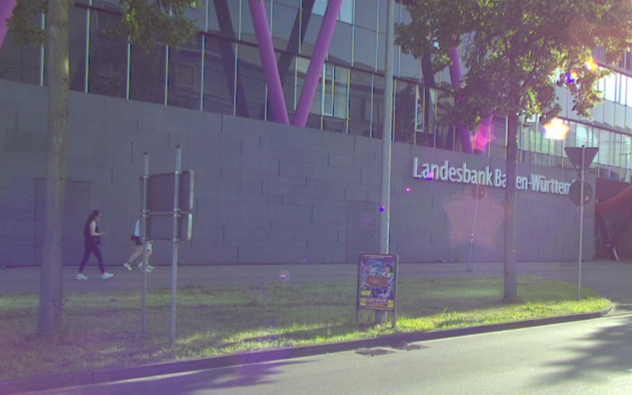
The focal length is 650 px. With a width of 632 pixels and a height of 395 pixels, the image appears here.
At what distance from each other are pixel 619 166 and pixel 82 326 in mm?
39146

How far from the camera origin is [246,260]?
2255 centimetres

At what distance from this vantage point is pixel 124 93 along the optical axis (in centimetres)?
2195

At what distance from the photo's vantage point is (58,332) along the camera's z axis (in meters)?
8.13

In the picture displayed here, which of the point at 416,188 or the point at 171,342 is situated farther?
the point at 416,188

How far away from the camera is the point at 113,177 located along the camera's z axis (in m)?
19.8

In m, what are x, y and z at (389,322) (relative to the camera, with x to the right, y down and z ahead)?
(1.22, 1.98, 10.69)

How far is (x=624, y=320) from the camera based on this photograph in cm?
1220

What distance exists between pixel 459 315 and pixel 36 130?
12964 millimetres

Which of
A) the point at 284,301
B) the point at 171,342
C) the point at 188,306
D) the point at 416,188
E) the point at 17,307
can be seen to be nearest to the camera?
the point at 171,342

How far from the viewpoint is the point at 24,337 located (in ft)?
26.8

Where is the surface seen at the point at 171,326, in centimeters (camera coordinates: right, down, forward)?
(-217, 186, 975)

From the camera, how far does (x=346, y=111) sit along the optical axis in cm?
2756

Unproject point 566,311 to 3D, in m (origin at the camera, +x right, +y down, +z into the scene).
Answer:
(4.91, 2.16, 12.66)

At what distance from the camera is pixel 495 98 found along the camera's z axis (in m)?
14.0

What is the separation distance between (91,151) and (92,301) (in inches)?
326

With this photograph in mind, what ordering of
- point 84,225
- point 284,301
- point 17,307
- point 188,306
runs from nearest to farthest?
point 17,307 → point 188,306 → point 284,301 → point 84,225

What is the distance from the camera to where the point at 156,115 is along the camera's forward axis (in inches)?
811

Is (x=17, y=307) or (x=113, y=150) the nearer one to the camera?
(x=17, y=307)

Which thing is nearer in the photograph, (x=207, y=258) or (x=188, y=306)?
(x=188, y=306)

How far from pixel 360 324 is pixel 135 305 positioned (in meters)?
4.09

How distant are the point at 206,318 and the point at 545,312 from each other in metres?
6.39

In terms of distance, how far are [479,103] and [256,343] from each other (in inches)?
319
